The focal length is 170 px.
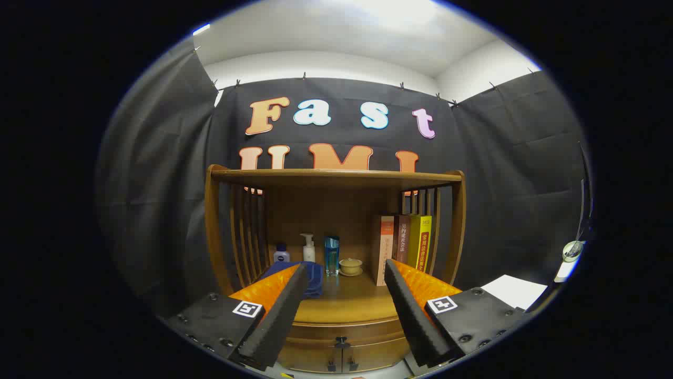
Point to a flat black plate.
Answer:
(210, 321)

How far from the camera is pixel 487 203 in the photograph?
89.7 centimetres

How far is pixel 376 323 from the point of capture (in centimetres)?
29.0

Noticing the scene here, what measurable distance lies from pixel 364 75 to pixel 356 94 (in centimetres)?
37.8

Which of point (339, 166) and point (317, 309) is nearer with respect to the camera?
point (317, 309)

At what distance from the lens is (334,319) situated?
31.3 centimetres

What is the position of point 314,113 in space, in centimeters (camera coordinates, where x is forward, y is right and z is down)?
(95.7, -16.6, -59.8)

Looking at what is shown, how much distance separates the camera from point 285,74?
3.313ft

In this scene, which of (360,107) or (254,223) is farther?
(360,107)

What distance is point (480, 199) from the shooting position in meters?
0.942

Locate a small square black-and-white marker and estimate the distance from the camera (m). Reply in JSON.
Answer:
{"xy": [247, 309], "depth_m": 0.058}

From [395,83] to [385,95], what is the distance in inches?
11.66

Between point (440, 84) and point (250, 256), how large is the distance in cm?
217.6

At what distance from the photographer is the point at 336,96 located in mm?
989

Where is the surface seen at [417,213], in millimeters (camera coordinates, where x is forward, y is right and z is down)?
(525, 250, 66)

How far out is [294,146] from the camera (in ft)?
3.014

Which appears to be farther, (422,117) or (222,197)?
(422,117)

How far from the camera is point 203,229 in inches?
29.91

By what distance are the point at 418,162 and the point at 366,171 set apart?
817mm
